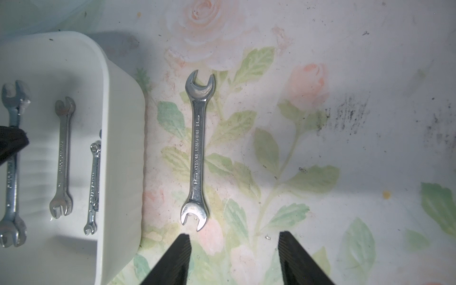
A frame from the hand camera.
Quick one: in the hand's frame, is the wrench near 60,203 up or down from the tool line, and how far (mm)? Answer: Down 70 mm
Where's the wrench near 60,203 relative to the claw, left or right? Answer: Left
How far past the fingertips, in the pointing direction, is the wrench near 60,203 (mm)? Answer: 94 mm
